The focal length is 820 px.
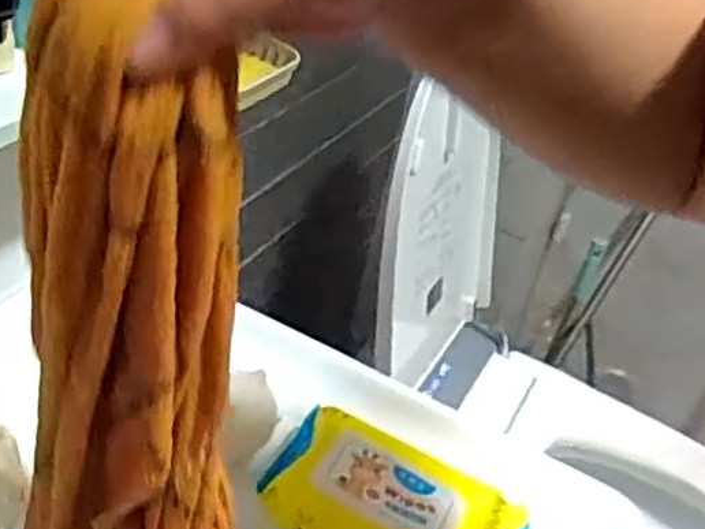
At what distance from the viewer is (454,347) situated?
1.301 metres

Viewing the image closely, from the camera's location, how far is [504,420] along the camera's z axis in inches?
48.47

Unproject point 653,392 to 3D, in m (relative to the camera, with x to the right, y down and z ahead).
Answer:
(0.593, 0.258, 1.837)

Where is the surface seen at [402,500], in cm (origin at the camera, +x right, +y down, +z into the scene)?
(2.8, 15.5, 56.3)

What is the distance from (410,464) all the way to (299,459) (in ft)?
0.249

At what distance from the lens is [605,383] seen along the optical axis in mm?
1782

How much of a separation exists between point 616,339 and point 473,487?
4.280 feet

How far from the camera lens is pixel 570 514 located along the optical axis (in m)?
1.148

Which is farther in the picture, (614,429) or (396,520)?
(614,429)

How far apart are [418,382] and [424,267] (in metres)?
0.184

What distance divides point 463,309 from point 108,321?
1114mm

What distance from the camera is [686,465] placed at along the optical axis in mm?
1281

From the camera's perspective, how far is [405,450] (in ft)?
1.959

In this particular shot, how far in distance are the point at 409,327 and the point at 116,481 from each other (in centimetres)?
112.8

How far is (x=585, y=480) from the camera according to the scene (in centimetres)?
118.1

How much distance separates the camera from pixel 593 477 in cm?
119.0

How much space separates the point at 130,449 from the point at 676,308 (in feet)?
5.414

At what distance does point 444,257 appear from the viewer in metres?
1.305

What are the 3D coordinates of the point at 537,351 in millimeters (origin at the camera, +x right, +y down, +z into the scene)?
(365, 177, 1806)
